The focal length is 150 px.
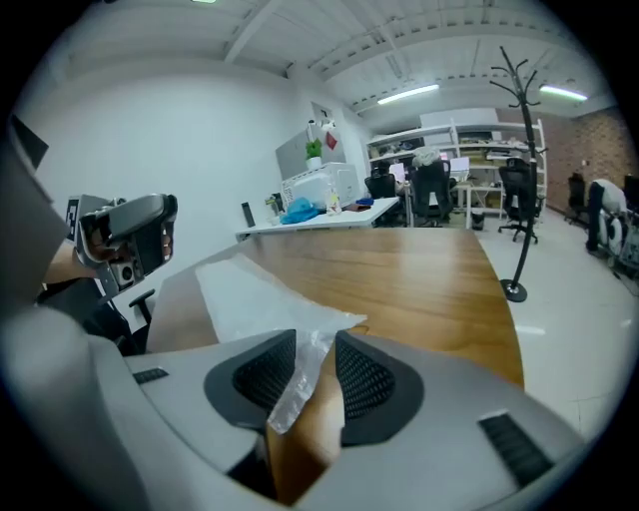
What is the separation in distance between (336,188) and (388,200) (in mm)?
334

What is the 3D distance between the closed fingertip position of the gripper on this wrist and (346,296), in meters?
0.109

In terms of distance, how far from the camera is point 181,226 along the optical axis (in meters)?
0.899

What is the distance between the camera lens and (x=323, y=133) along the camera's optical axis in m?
1.189

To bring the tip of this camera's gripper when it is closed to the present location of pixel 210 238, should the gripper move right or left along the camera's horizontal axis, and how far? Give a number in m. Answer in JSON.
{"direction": "left", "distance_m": 0.887}

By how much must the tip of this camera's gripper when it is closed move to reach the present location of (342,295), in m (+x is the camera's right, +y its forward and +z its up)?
(0.042, 0.102, -0.007)

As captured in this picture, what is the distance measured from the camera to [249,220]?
1.233 meters

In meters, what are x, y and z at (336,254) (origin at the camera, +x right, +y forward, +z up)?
(0.043, 0.347, 0.000)

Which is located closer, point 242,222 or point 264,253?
point 264,253

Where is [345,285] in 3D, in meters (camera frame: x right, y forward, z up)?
(0.042, 0.228, -0.050)

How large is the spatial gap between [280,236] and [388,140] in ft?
11.631

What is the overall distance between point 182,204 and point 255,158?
80.4 centimetres

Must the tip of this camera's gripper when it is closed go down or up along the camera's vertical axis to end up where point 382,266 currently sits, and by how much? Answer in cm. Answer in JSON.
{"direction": "up", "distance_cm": 3.1}

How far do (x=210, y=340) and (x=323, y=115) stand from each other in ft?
8.133

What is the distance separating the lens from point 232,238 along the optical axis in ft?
4.007

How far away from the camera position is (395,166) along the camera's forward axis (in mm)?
2368

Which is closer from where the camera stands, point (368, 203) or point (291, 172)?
point (368, 203)

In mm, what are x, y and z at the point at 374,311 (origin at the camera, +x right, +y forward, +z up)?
(67, 166, -69)

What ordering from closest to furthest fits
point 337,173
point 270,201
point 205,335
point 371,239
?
point 205,335 < point 371,239 < point 337,173 < point 270,201

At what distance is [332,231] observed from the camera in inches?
21.28

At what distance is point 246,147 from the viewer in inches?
46.58

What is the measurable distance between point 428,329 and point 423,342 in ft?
0.055

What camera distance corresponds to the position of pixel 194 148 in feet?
2.808

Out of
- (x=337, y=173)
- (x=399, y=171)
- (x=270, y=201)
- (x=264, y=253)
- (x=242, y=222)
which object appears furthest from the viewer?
(x=399, y=171)

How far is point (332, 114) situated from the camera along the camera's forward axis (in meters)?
1.735

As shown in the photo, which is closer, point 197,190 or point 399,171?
point 197,190

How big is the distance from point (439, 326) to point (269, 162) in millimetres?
1763
